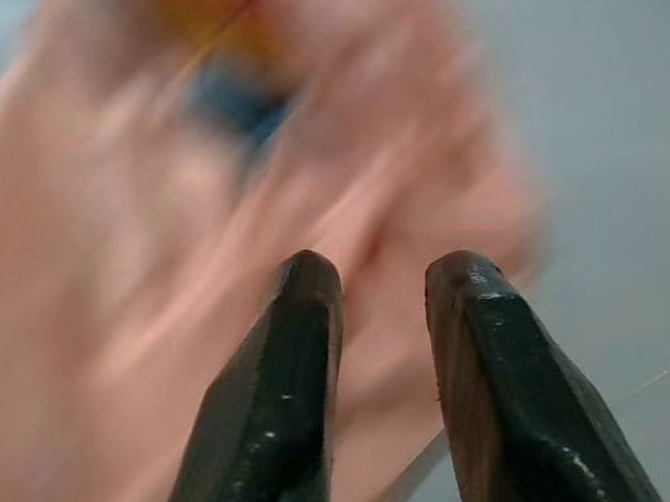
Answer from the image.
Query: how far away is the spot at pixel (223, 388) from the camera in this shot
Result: Approx. 65 mm
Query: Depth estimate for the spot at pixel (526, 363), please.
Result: Approx. 64 mm
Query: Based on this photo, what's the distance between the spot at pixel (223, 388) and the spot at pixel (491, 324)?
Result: Approx. 36 mm
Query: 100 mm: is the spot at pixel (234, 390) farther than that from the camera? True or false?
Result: False
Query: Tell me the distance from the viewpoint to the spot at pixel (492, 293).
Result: Approx. 73 mm
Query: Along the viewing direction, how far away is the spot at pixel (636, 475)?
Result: Approx. 57 mm
